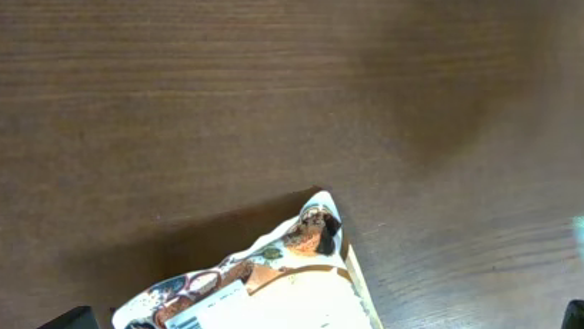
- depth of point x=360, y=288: 319mm
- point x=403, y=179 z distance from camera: 344mm
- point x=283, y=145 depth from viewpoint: 319mm
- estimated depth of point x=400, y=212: 344mm
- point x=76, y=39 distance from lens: 286mm
